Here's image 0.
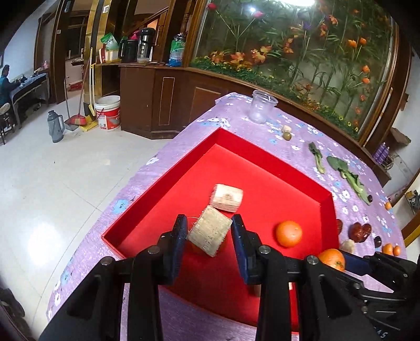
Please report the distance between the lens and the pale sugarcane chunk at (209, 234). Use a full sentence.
Looking through the camera, the pale sugarcane chunk at (209, 234) is about 4.3 inches away.
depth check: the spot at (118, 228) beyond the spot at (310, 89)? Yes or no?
no
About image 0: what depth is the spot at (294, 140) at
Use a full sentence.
The camera is separated from the spot at (294, 140) by 16.6 inches.
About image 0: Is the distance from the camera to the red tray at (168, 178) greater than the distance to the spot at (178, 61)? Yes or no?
no
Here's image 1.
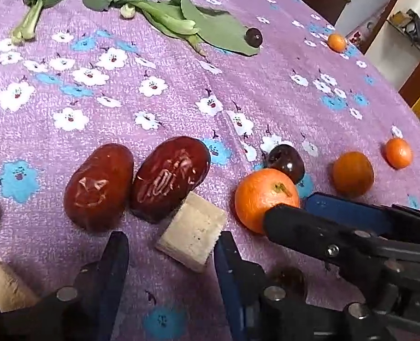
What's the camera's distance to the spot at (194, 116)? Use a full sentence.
Looking through the camera, the spot at (194, 116) is about 7.8 inches away.
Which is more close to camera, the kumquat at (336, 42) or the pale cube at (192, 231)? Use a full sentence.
Of the two, the kumquat at (336, 42) and the pale cube at (192, 231), the one nearest the camera is the pale cube.
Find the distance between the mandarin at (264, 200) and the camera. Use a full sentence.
The camera's distance to the mandarin at (264, 200) comes out to 5.7 inches.
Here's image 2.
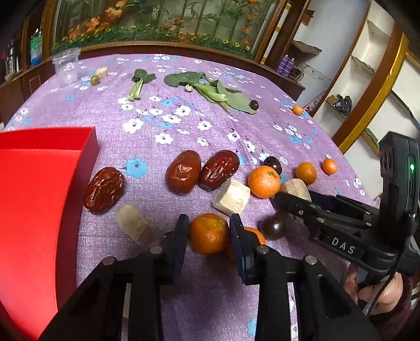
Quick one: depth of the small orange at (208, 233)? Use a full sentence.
Judging by eye, the small orange at (208, 233) is 4.2 inches from the camera.
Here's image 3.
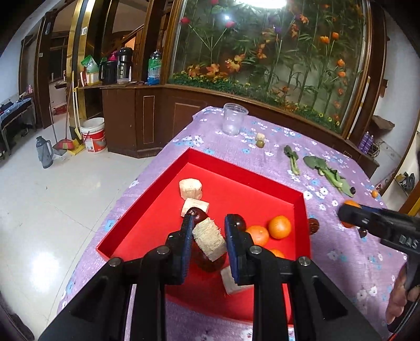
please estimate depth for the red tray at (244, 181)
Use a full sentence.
The red tray at (244, 181) has a depth from the camera of 11.6 inches.
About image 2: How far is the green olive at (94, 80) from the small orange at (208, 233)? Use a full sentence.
Going straight from the green olive at (94, 80) to the small orange at (208, 233) covers 14.3 inches.
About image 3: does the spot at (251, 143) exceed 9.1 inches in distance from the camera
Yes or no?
yes
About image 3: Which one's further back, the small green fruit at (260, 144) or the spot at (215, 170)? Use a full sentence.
When the small green fruit at (260, 144) and the spot at (215, 170) are compared by camera distance, the farther is the small green fruit at (260, 144).
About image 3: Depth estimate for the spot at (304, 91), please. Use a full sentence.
Seen from the camera, the spot at (304, 91) lies at a depth of 44.0 inches.
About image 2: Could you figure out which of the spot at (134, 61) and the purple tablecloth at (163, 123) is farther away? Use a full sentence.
For the spot at (134, 61) versus the purple tablecloth at (163, 123), the deeper object is the spot at (134, 61).
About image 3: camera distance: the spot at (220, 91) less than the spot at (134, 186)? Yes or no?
no
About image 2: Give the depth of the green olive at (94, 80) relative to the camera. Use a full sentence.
The picture puts the green olive at (94, 80) at a depth of 9.0 inches.
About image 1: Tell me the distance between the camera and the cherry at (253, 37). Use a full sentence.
The distance between the lens and the cherry at (253, 37) is 11.9 inches.
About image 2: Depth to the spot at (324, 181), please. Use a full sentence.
The distance between the lens and the spot at (324, 181) is 9.7 inches.
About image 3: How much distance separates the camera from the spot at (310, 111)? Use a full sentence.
In camera coordinates, the spot at (310, 111) has a depth of 47.1 inches.
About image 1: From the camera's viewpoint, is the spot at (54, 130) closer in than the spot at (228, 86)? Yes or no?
yes
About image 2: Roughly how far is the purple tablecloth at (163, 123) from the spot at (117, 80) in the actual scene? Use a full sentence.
In the real scene, the purple tablecloth at (163, 123) and the spot at (117, 80) are separated by 8.1 inches, point to point.
